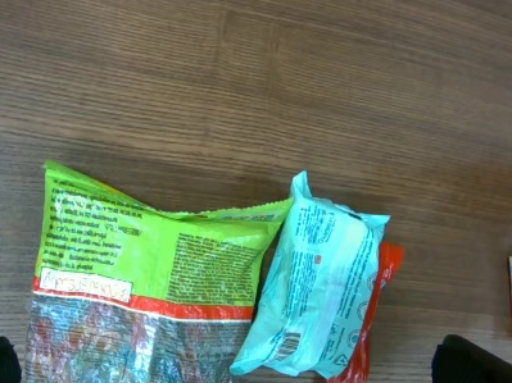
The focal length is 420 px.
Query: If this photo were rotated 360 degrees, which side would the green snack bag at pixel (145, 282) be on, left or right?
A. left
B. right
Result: A
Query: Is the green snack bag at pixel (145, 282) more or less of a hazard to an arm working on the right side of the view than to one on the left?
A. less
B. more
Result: A
